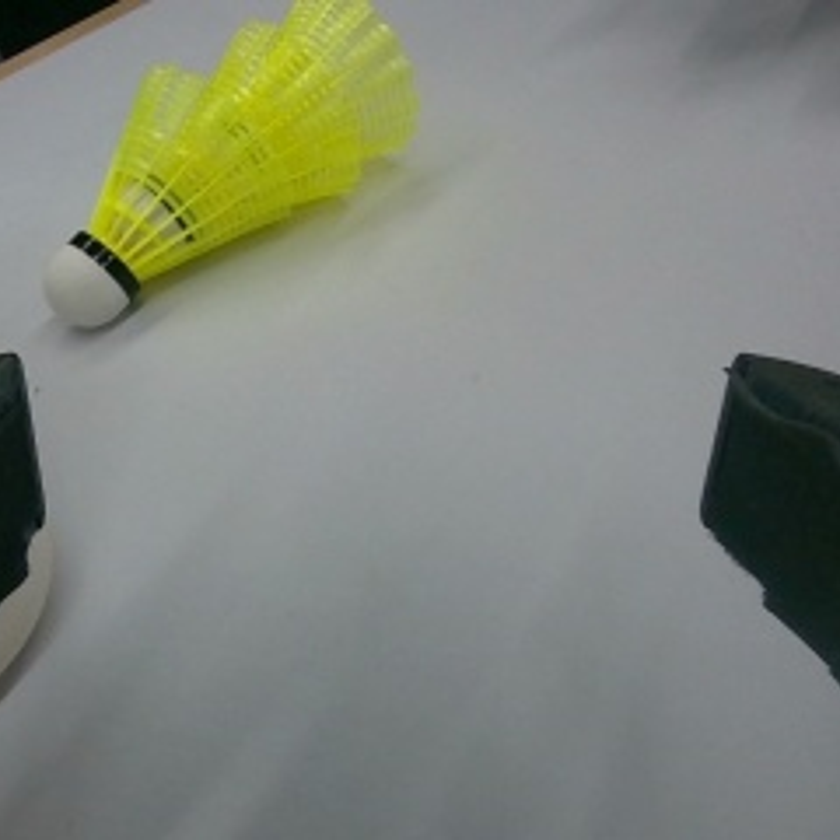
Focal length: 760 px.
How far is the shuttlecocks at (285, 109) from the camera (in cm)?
26.5
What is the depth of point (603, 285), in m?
0.223
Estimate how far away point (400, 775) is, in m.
0.132
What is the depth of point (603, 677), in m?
0.138
